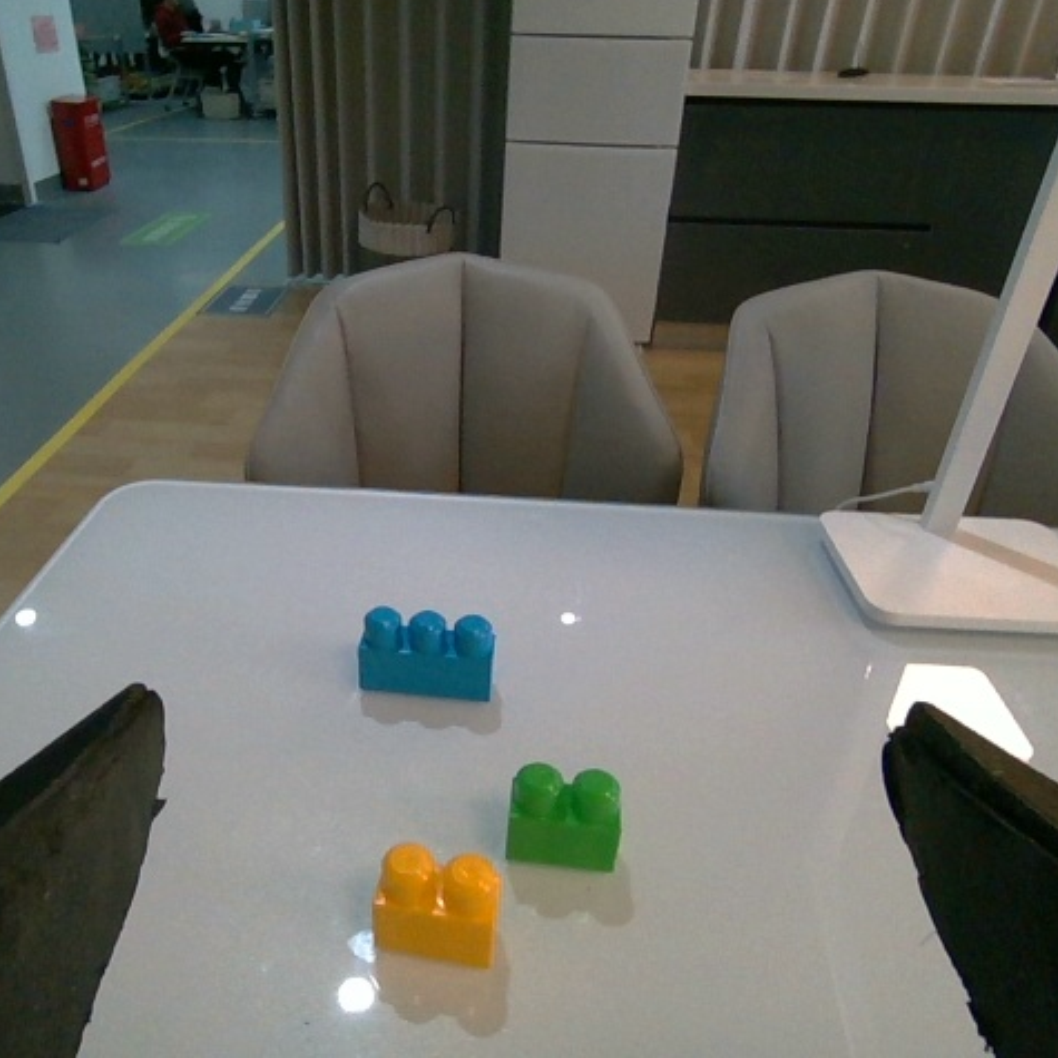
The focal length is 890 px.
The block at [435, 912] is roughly 6 centimeters across.
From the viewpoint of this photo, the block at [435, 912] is 45 centimeters away.
